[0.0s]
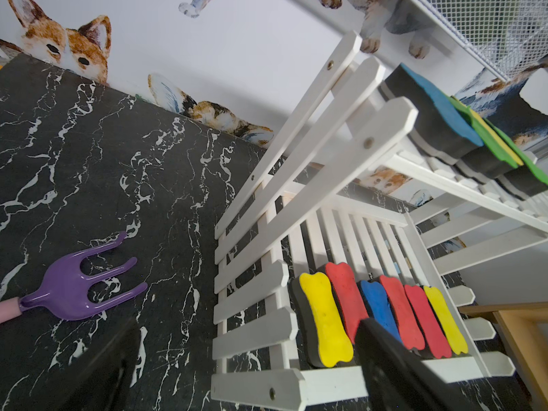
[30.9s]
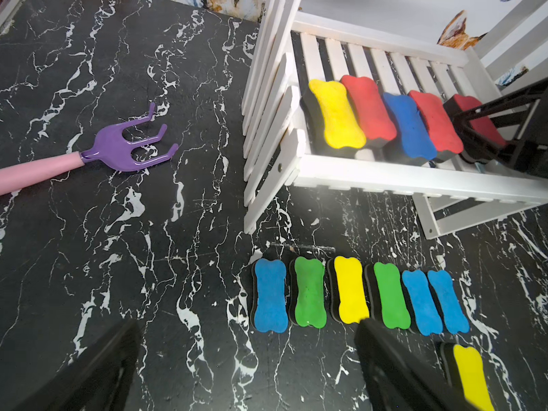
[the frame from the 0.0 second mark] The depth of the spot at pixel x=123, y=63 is 0.394 m.
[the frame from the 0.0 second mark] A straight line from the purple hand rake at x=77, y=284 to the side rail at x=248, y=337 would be 0.195 m long.
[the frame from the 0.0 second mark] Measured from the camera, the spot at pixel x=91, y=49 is 0.368 m away.
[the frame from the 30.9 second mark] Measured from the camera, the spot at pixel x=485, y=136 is 0.235 m away.
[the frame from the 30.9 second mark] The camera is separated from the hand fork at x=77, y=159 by 0.247 m.
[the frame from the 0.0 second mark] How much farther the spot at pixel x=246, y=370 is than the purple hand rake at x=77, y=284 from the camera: 0.060 m.
